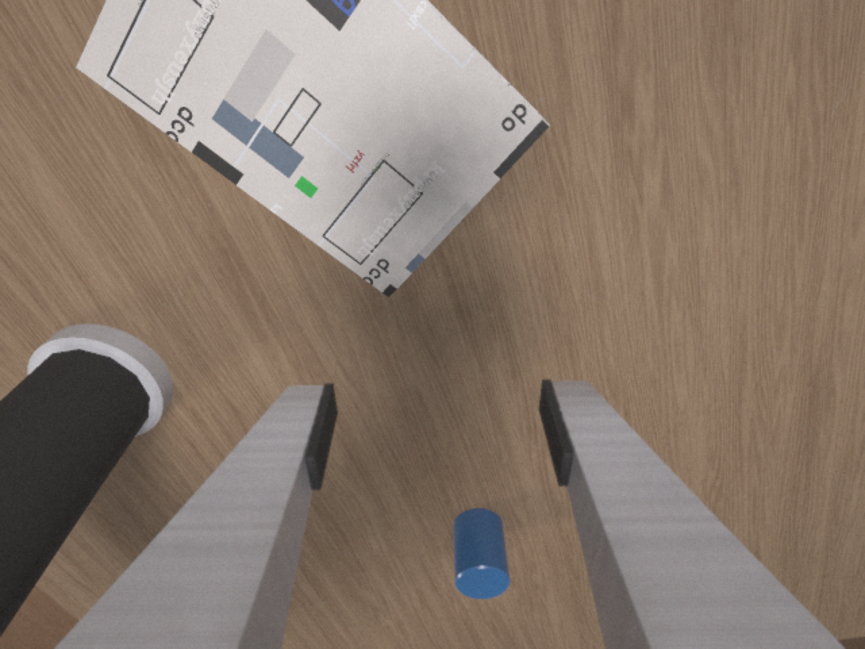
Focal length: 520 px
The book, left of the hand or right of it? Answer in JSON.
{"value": "left"}
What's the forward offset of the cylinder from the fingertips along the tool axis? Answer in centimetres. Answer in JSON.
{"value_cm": 16.9}
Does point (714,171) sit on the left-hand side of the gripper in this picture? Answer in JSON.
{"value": false}
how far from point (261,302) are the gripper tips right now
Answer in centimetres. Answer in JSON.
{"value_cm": 26.8}
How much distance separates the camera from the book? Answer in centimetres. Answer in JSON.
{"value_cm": 25.7}
